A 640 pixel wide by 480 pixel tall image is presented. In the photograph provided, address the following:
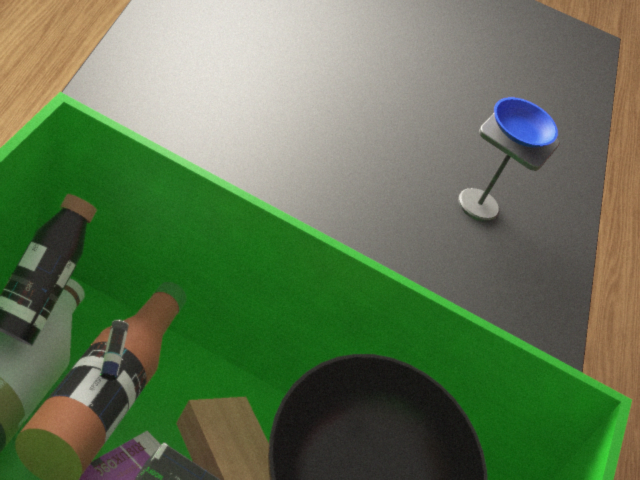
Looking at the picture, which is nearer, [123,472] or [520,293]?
[123,472]

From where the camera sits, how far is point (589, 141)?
1706mm

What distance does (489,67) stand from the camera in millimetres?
1753

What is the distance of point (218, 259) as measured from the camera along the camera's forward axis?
44.30 inches

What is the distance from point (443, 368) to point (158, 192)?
12.57 inches

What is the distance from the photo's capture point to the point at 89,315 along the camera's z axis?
3.916 feet

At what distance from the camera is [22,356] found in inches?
40.62

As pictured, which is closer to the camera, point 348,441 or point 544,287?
point 348,441

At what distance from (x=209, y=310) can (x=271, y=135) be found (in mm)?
375

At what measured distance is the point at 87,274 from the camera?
1.21 meters

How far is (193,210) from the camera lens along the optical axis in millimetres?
1098

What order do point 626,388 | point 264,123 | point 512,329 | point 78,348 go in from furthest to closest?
1. point 626,388
2. point 264,123
3. point 512,329
4. point 78,348

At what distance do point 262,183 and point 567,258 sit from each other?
1.360 ft

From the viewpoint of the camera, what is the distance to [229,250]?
1.11m

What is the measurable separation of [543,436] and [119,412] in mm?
409

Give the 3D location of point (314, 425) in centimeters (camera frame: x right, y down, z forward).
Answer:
(-0.5, 15.4, 95.9)

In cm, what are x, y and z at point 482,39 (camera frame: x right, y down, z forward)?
(25.3, -31.2, 180.0)
